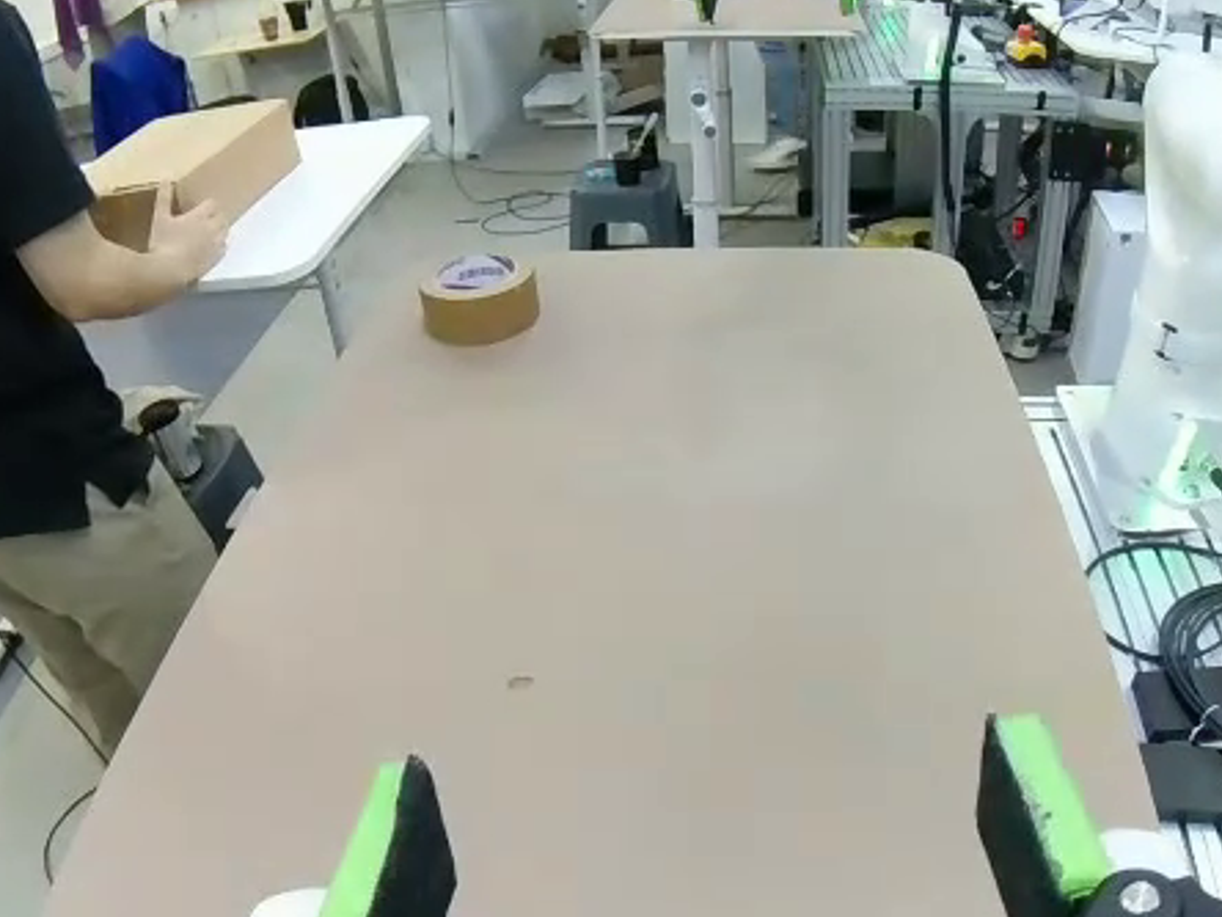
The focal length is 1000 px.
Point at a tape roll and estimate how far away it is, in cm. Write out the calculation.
Pixel: (477, 301)
Endpoints: (422, 301), (538, 301)
Size in pixels = 538 - 422 = 116 px
Physical size ≈ 10.6 cm
Distance = focal length * physical size / size in pixels = 1000 * 10.6 / 116 = 91.4 cm
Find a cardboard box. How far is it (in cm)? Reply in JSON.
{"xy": [227, 155], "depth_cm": 123.5}
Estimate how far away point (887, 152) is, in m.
3.053
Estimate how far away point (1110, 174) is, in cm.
274.0
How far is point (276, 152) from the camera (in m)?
1.367
